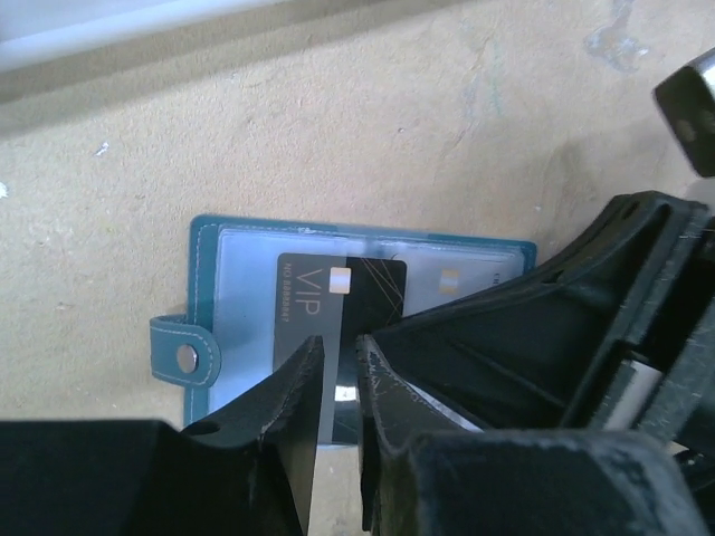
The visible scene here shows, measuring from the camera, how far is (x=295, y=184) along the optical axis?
0.590 ft

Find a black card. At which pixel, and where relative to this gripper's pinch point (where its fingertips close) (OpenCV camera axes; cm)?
(334, 293), offset (-0.4, -1.6, 3.3)

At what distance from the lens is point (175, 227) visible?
17.0 cm

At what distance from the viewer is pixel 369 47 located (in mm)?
178

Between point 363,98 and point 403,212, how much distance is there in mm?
51

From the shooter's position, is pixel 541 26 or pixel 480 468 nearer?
pixel 480 468

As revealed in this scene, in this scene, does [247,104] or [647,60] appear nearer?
[247,104]

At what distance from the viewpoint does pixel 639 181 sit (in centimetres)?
22.8

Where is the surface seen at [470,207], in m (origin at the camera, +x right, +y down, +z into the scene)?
(0.050, -0.030, 0.204)

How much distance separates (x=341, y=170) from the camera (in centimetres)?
18.4

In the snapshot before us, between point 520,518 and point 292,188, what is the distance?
0.539 feet

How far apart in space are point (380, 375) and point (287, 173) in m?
0.10

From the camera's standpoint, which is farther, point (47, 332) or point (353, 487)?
point (353, 487)

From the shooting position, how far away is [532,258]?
8.44 inches

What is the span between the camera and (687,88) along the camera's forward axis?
15.2 centimetres

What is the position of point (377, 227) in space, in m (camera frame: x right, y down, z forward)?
(0.006, -0.020, 0.192)

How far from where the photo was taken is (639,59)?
8.47 inches

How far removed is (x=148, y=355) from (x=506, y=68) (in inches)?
7.86
